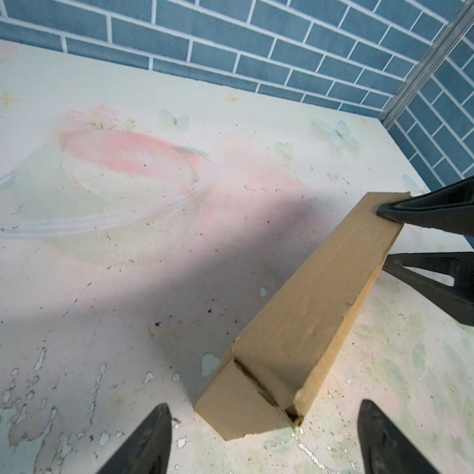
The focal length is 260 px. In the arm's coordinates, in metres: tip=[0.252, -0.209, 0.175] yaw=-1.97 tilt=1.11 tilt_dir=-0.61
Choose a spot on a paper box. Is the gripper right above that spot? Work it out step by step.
Paper box: pixel (269, 377)
Where the gripper would land: (178, 438)
Offset right in the image ≈ 0.010 m
Offset up in the image ≈ 0.015 m
Image right, in the arm's axes = (cos(yaw), sin(yaw)) = (cos(-1.97), sin(-1.97)) = (-0.389, -0.921)
Image up, in the arm's axes = (-sin(yaw), cos(yaw)) = (0.921, -0.389)
Move = offset right * image right + offset up * image up = 0.010 * (-0.389, -0.921) + 0.015 * (0.921, -0.389) = (0.010, -0.015) m
New position = tip + move = (0.252, -0.209) + (0.010, -0.015) = (0.262, -0.224) m
Length of the move = sqrt(0.010^2 + (-0.015)^2) = 0.018 m
Lined up (within 0.02 m)? 0.018 < 0.02, so yes
